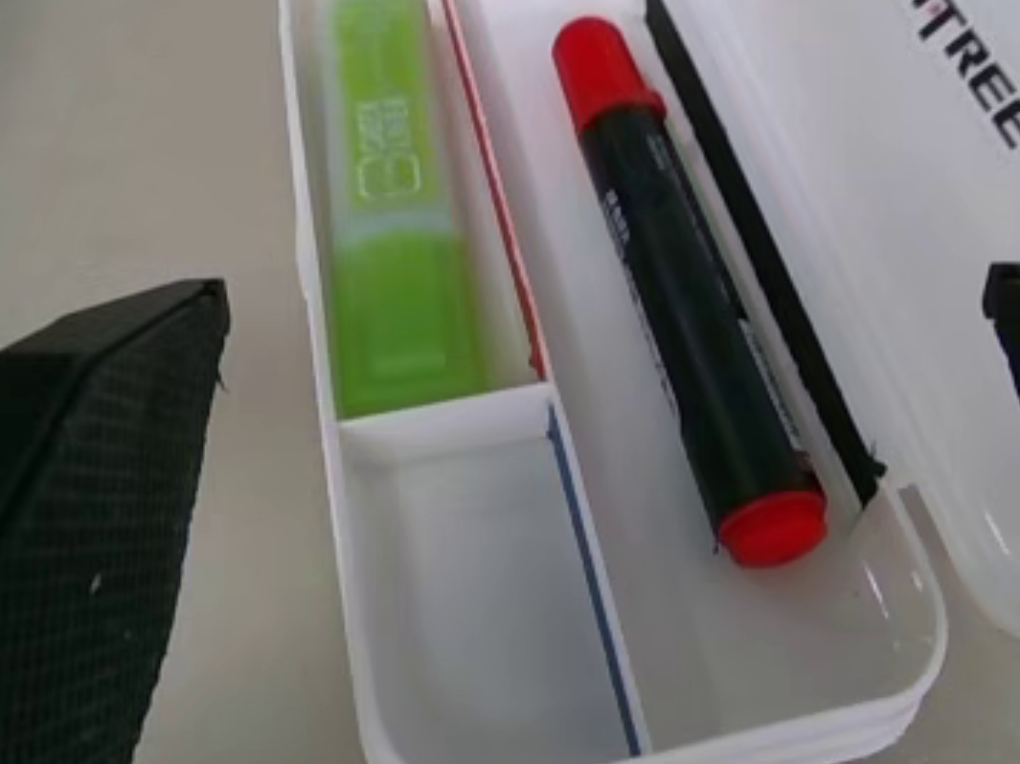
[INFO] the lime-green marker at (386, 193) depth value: 224mm.
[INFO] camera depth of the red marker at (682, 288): 203mm.
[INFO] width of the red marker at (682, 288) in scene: 17mm.
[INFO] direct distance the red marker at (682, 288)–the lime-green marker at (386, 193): 62mm.
